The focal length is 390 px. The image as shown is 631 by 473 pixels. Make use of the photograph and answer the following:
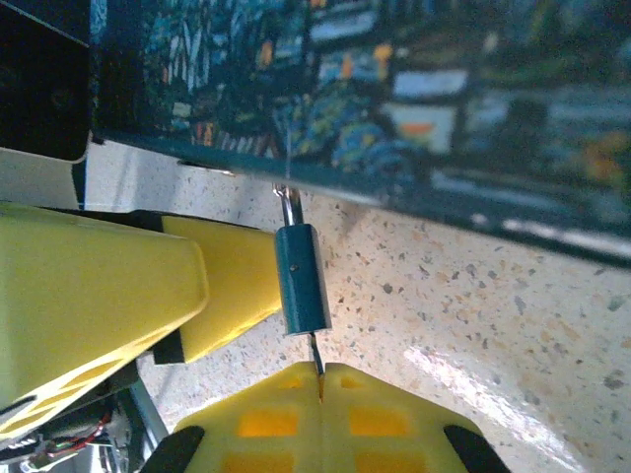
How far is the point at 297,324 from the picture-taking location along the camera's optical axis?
94 millimetres

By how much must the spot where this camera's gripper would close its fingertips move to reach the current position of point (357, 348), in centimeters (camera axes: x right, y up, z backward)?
(1.3, -0.4, -4.6)

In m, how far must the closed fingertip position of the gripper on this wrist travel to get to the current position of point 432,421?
0.034

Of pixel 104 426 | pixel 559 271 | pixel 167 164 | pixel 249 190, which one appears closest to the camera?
pixel 559 271

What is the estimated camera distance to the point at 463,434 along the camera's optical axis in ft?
0.197

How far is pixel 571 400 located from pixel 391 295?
5.5 centimetres

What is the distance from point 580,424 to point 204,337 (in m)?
0.114

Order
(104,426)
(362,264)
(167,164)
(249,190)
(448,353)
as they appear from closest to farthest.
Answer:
(448,353), (362,264), (249,190), (167,164), (104,426)

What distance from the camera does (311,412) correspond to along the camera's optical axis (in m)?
0.067

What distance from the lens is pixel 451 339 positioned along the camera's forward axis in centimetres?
11.0

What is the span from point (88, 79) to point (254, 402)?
131mm

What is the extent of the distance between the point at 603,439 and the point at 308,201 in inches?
4.63

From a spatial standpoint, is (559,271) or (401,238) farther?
(401,238)

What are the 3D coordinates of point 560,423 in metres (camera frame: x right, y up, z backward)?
(0.056, -0.042, -0.089)

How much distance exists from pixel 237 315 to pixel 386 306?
52 mm

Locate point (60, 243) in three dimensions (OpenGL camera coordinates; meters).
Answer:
(-0.046, -0.001, -0.069)

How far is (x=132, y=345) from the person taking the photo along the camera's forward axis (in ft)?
0.251

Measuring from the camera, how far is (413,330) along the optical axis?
120 millimetres

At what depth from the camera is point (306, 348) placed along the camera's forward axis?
0.531 feet

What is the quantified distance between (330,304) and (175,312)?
0.265 ft

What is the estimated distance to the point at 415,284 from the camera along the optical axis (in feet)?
0.391

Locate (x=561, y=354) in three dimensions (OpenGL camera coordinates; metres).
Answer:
(0.056, -0.026, -0.088)

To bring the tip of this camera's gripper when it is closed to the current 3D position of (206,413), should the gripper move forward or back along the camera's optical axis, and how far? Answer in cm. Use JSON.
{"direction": "back", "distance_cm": 2.5}

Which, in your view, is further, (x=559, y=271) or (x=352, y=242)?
(x=352, y=242)

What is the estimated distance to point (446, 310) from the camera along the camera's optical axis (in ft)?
0.365

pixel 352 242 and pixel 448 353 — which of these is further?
pixel 352 242

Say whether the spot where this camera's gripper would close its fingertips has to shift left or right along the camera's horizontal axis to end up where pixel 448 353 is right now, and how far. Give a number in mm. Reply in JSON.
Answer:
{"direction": "right", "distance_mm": 36}
